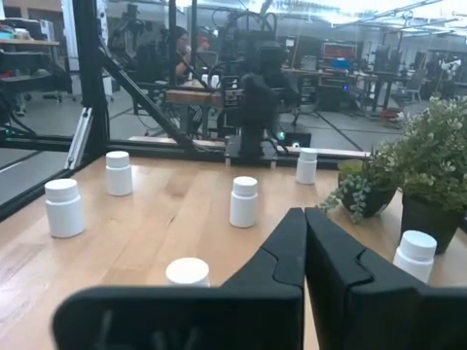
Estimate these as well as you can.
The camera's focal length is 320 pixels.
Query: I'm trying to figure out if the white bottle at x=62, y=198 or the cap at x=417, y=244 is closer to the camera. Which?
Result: cap
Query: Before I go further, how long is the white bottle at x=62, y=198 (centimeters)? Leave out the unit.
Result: 7.8
